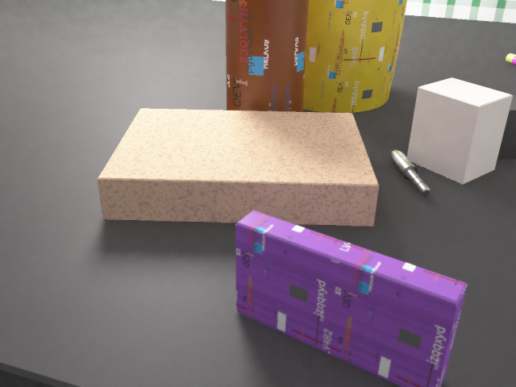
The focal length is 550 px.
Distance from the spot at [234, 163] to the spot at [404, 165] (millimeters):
129
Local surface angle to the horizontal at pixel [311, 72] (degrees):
86
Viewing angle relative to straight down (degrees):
61
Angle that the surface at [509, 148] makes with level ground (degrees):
90
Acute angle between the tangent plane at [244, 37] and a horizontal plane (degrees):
90
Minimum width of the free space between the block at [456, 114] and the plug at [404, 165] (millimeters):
6
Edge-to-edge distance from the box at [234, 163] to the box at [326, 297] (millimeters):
70
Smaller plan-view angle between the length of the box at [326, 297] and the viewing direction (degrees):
58
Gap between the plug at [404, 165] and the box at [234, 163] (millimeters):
27
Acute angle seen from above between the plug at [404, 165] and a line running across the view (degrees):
82
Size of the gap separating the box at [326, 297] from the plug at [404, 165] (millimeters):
149
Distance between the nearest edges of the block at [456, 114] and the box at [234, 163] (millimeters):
41
